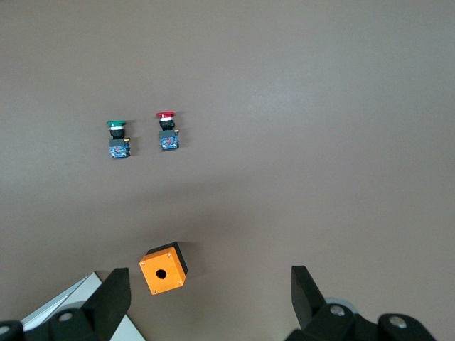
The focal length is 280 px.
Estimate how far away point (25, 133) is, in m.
0.60
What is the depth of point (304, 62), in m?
0.57
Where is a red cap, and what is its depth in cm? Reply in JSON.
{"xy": [166, 114], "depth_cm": 56.6}
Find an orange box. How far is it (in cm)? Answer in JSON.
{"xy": [163, 266], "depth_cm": 57.1}
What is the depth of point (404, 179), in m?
0.60
